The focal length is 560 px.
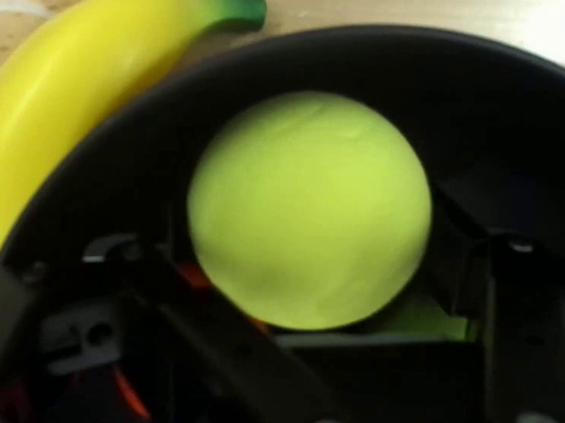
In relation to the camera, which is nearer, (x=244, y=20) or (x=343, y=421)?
(x=343, y=421)

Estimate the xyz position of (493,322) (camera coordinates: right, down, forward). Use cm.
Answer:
(3.3, 1.8, 9.5)

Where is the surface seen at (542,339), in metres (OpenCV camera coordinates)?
(0.039, 0.019, 0.091)

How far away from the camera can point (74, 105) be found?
13.7 centimetres

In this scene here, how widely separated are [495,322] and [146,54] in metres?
0.104

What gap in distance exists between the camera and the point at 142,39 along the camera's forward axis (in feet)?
0.468

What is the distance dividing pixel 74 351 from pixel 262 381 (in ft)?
0.153

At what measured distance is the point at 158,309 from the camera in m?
0.095

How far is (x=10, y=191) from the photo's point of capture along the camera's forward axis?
13.5 centimetres

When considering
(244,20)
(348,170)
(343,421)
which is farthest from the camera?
(244,20)

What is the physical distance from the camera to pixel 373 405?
0.084 m

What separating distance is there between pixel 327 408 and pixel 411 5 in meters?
0.157

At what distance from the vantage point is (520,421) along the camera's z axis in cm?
7.5

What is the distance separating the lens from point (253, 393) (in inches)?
2.94

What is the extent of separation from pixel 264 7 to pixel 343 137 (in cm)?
6.6

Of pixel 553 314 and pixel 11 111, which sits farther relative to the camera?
pixel 11 111

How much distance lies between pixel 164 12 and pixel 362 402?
112 millimetres

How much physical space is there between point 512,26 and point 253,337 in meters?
0.164

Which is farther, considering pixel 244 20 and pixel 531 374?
pixel 244 20

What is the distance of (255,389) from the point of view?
7.6 centimetres

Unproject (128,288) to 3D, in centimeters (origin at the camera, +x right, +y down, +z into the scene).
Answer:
(-3.0, 1.5, 10.7)

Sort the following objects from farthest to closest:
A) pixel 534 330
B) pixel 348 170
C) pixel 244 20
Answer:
pixel 244 20, pixel 348 170, pixel 534 330

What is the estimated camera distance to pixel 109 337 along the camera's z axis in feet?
0.348
